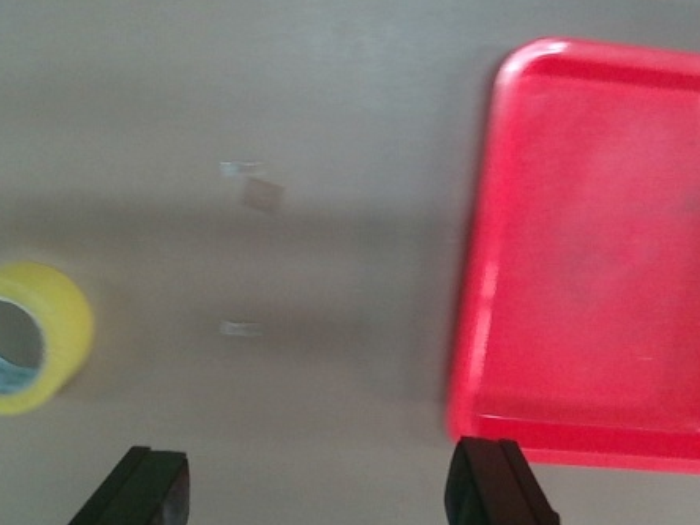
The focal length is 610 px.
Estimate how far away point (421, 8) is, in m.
0.446
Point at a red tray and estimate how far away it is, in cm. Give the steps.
Pixel: (658, 182)
Endpoints: (617, 465), (681, 54)
Apparent size = sqrt((681 - 617)^2 + (465 - 54)^2) = 416 px
True size ≈ 32.8 cm
Distance from the camera = focal length * true size / apparent size = 610 * 32.8 / 416 = 48.1 cm
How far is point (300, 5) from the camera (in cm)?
44.5
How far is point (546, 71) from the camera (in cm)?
45.1
